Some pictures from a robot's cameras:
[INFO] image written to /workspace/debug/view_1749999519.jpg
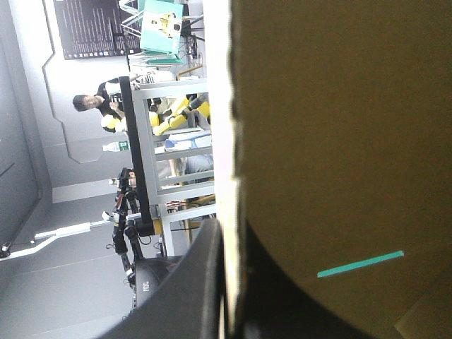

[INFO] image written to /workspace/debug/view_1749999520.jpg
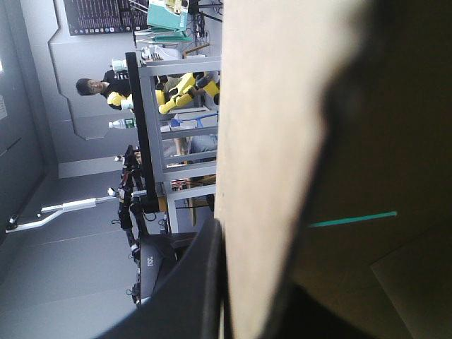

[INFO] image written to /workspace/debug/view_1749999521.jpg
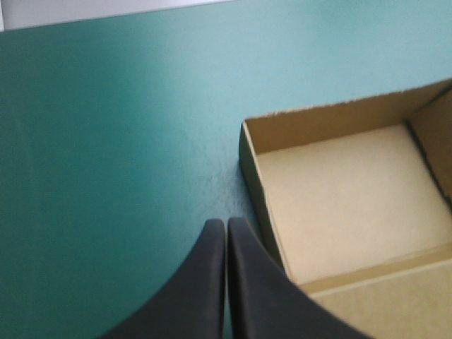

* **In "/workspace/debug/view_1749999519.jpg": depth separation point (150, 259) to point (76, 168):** 3.24 meters
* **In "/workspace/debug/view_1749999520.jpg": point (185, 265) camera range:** 0.09 meters
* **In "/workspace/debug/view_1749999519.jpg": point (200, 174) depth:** 2.58 meters
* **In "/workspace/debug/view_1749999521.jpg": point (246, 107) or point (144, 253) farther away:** Point (246, 107)
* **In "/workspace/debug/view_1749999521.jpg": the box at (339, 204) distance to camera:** 0.45 meters
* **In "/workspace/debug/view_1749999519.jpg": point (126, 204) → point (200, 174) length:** 0.66 meters
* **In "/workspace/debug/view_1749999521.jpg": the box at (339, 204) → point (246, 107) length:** 0.19 meters
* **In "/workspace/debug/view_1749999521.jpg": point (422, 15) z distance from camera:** 0.59 meters
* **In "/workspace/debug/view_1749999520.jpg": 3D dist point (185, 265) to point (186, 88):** 3.47 meters
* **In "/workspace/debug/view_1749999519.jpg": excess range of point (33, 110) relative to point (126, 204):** 2.73 meters
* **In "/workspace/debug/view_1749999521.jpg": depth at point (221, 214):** 0.45 meters
